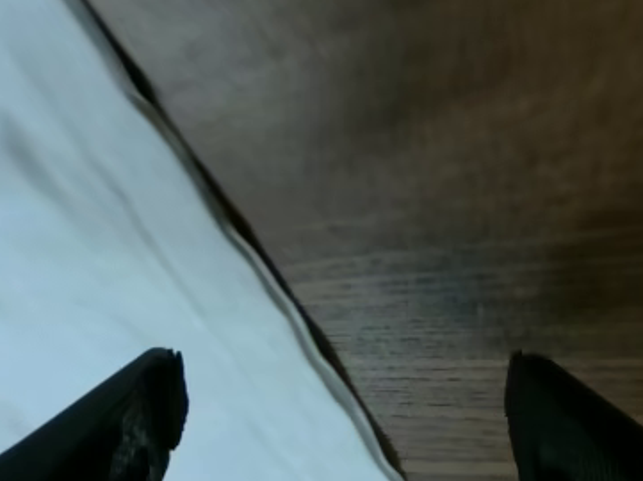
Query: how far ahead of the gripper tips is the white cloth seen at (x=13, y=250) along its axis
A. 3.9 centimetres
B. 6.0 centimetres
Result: B.
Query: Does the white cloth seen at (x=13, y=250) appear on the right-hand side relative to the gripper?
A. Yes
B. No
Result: B.
